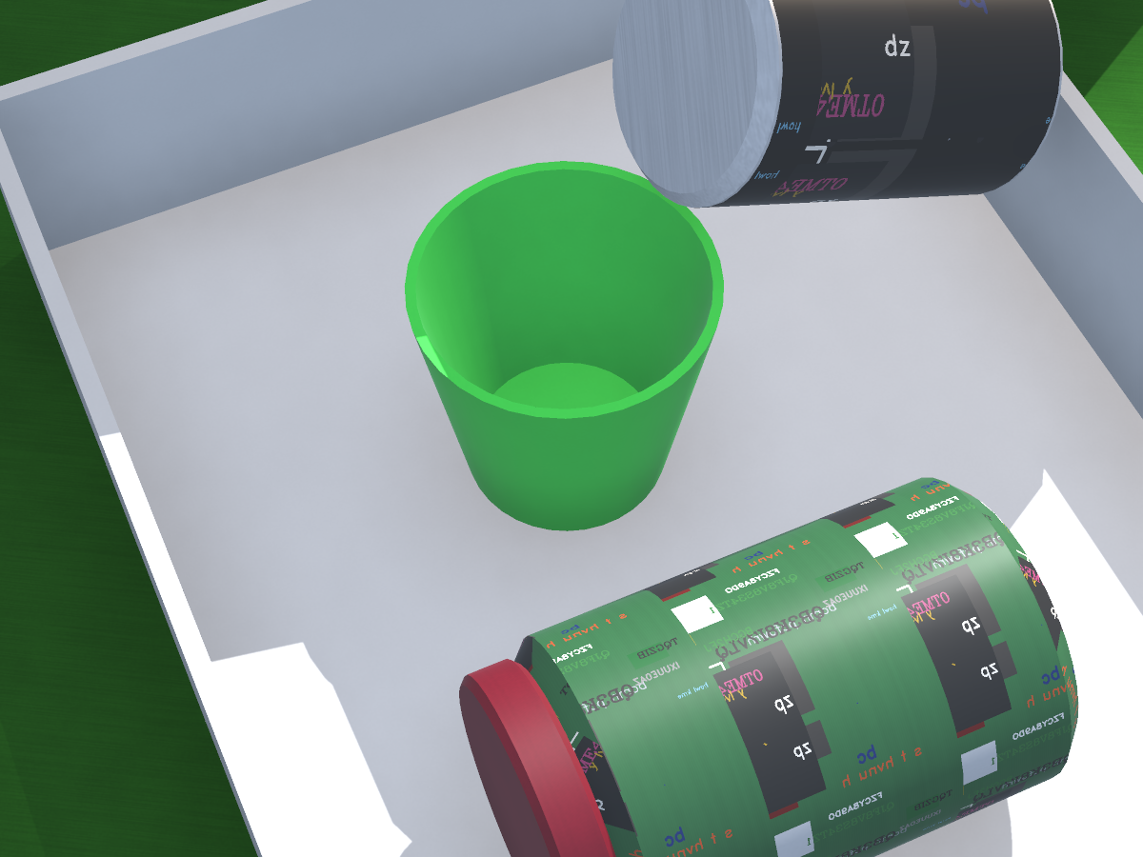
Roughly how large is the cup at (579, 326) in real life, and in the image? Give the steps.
Actual size ~ 10.4 cm
Endpoints: (513, 167), (648, 493)
Apparent size = sqrt((648 - 513)**2 + (493 - 167)**2) = 353 px
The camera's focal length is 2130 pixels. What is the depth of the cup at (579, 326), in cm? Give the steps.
Depth = focal length * actual size / apparent size = 2130 * 10.4 / 353 = 62.8 cm
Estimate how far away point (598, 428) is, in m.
0.564
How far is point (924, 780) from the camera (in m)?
0.521
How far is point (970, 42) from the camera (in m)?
0.580
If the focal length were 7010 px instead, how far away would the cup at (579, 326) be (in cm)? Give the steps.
Depth = focal length * actual size / apparent size = 7010 * 10.4 / 353 = 206.5 cm
